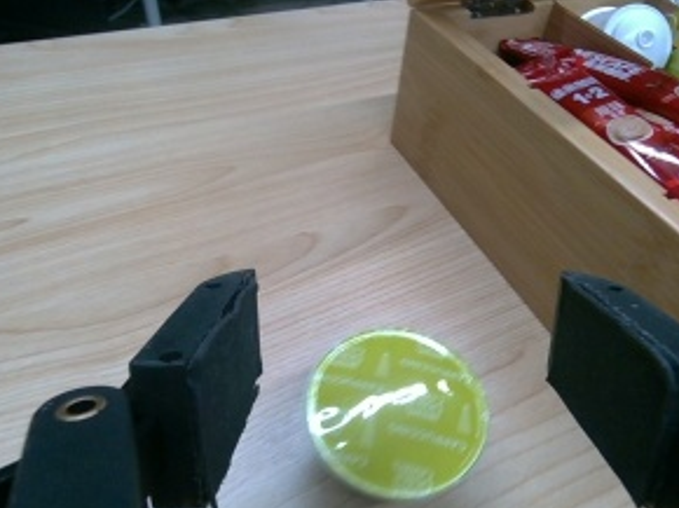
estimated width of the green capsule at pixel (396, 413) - 0.05 m
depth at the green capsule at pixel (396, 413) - 0.14 m
